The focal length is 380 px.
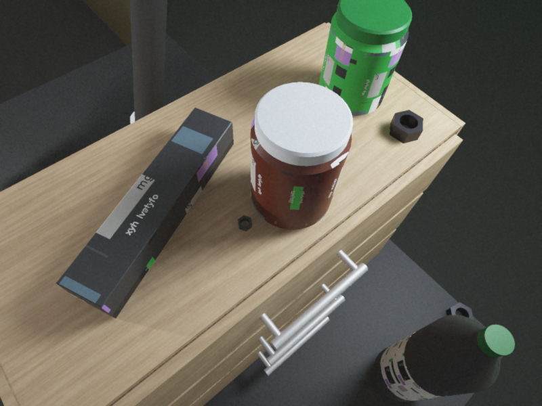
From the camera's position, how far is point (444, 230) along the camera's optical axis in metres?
1.706

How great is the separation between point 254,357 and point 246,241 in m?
0.325

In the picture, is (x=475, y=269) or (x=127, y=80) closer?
(x=127, y=80)

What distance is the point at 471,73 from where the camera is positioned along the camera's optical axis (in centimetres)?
222.7

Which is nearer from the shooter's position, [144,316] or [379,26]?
[144,316]

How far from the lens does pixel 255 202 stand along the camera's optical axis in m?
0.367

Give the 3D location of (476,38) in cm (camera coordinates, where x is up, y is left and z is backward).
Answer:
(102.4, -128.2, -238.7)

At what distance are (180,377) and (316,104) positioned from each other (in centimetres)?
26.6

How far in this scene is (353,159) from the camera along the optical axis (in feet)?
1.379

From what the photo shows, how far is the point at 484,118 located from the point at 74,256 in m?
2.217

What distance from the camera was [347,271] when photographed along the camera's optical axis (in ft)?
2.048

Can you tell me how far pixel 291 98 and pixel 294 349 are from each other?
442 millimetres

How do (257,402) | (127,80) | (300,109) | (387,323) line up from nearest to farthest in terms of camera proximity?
(300,109)
(257,402)
(387,323)
(127,80)

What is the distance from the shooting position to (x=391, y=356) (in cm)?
58.2

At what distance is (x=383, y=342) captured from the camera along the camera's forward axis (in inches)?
26.97

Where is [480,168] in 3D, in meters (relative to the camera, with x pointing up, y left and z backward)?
(0.168, -1.033, -1.885)

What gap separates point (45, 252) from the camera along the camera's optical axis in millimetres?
352
